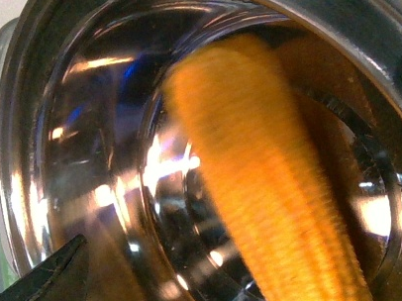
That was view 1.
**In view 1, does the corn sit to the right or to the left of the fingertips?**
right

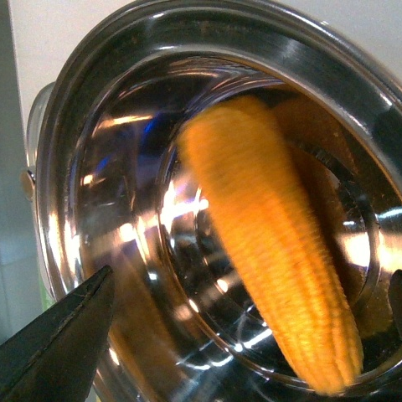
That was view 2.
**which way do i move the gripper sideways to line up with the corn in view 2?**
right

